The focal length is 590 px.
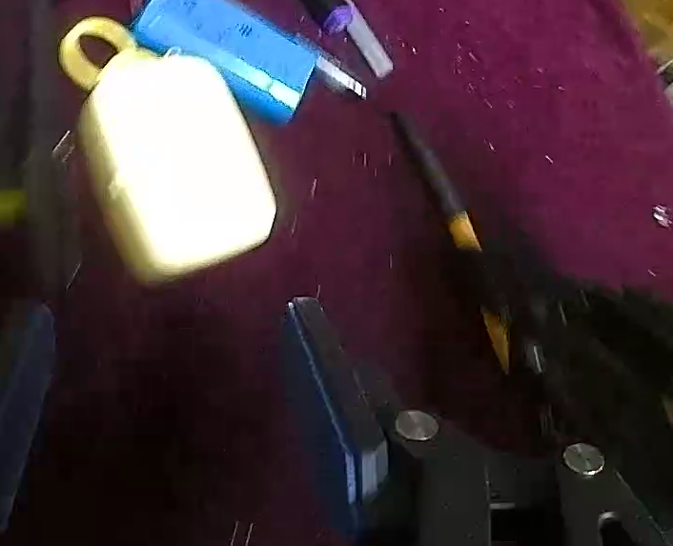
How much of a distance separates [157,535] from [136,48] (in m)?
0.156

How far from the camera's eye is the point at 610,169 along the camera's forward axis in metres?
0.334

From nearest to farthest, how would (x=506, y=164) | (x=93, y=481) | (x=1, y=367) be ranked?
1. (x=1, y=367)
2. (x=93, y=481)
3. (x=506, y=164)

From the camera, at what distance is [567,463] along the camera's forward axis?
8.3 cm

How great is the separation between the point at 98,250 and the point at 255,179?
0.166 feet

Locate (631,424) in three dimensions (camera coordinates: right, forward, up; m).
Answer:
(0.085, 0.147, -0.045)

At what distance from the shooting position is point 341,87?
233mm

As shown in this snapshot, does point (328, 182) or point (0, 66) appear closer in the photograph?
point (0, 66)

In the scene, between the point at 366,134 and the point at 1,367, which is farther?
the point at 366,134

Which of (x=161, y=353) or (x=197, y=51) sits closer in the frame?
(x=161, y=353)

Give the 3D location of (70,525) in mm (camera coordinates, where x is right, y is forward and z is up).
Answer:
(-64, 134, -70)

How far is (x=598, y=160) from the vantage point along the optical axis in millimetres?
329

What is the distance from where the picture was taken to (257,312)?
0.183 m

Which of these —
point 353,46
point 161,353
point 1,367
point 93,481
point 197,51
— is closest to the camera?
point 1,367

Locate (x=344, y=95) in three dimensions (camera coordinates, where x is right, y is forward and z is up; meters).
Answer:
(0.005, 0.234, 0.072)

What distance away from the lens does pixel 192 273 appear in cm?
17.5

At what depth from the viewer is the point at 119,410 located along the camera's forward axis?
0.496 feet

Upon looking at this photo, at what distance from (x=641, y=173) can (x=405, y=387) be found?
0.842ft

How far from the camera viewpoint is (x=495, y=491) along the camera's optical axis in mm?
82

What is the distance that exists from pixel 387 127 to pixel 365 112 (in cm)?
1.1

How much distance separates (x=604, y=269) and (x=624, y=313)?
0.363 ft

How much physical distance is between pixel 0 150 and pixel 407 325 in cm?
14.9

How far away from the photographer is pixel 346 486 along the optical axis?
0.080m
